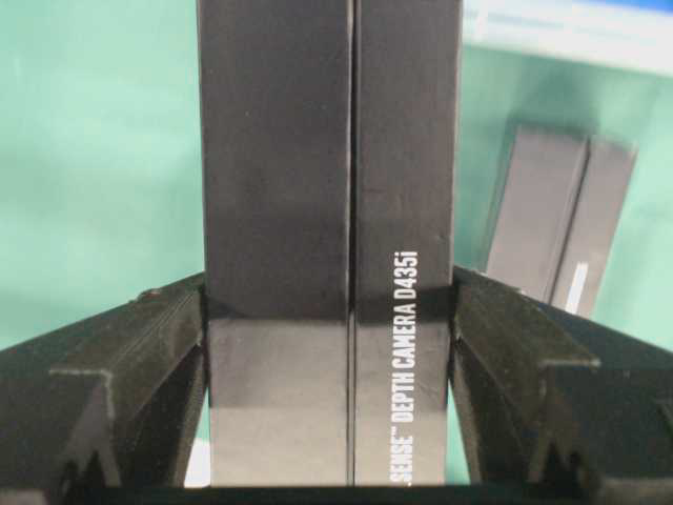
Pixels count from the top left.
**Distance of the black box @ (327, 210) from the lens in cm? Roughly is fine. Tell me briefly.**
The black box @ (327, 210) has a depth from the camera of 13 centimetres.

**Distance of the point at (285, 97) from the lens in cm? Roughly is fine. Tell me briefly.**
The point at (285, 97) has a depth from the camera of 12 centimetres.

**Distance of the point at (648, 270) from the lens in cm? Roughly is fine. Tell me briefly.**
The point at (648, 270) has a depth from the camera of 40 centimetres.

